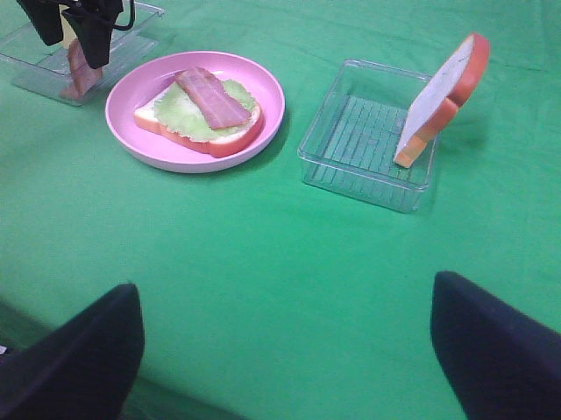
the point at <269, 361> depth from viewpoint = 13.8 inches
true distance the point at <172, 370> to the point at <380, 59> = 19.9 inches
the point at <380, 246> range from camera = 16.8 inches
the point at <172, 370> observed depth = 13.7 inches
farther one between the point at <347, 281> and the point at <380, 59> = the point at <380, 59>
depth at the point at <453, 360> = 4.3 inches
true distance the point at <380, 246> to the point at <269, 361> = 6.1 inches
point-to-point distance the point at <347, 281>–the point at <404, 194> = 4.5 inches
